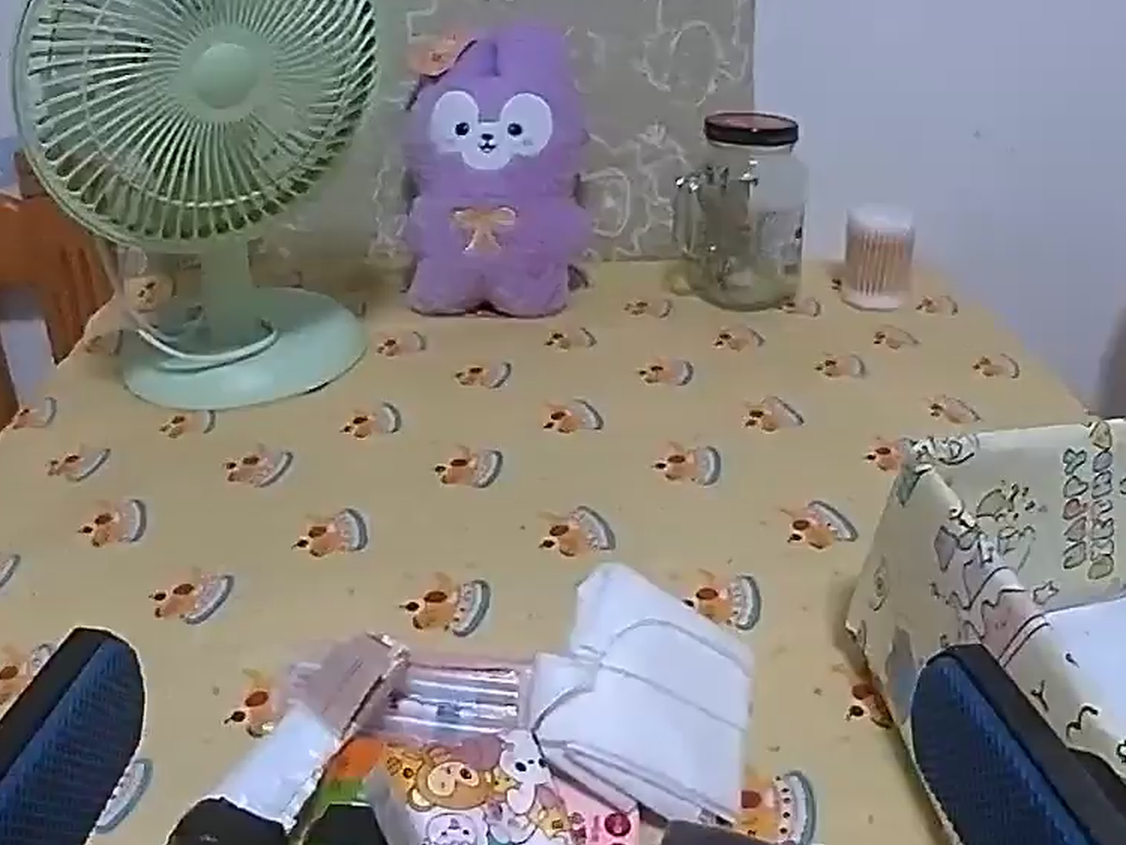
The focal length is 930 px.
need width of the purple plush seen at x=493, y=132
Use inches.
My estimate is 4.8 in.
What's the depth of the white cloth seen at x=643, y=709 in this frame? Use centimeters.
Around 27.6 cm.
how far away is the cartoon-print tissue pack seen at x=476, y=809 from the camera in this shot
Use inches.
Depth: 9.0 in.
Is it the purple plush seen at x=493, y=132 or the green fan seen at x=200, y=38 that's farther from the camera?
The farther one is the purple plush.
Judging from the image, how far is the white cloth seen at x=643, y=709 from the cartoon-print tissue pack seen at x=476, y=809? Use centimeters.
Roughly 7.0 cm in a straight line.
